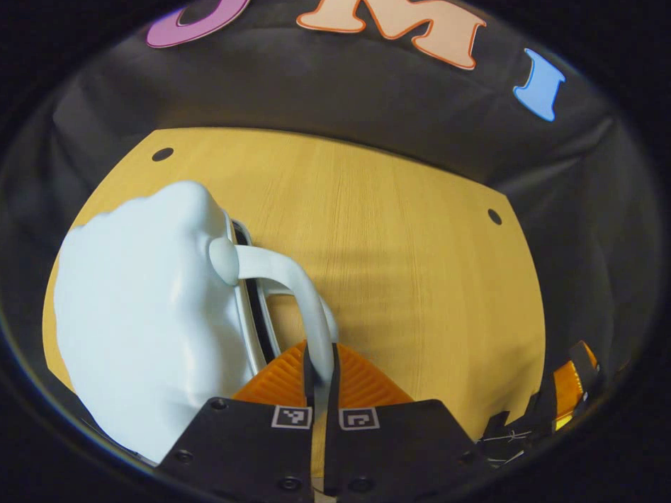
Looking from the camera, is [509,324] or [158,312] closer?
[158,312]

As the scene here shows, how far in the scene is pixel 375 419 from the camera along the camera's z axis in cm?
6.0

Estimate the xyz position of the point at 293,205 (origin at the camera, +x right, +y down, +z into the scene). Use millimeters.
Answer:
(-69, -88, 365)

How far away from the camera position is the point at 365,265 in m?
0.341

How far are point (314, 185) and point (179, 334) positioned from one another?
0.351 m

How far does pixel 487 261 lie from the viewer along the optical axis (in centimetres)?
41.4

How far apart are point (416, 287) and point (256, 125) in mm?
518

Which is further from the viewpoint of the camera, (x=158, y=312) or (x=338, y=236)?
(x=338, y=236)

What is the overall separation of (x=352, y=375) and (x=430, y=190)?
48.8cm

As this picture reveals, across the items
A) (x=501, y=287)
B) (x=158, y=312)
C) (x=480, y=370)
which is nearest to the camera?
(x=158, y=312)

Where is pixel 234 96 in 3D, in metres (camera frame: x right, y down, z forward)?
(-0.214, -0.389, 0.350)

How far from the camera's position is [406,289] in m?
0.336

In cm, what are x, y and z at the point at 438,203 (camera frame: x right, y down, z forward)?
(22.8, -12.1, 45.7)

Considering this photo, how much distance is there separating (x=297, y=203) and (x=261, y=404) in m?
0.343

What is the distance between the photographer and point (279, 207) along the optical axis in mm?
356

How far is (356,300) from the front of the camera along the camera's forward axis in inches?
12.21

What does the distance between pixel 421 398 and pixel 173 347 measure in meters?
0.332

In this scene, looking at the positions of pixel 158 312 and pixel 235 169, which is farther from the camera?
pixel 235 169

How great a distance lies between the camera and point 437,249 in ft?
1.283

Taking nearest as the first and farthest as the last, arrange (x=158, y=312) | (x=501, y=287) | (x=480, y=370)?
1. (x=158, y=312)
2. (x=480, y=370)
3. (x=501, y=287)

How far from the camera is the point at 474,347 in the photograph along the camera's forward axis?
315mm

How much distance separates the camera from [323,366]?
0.110m

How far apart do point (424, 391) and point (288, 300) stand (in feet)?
0.864
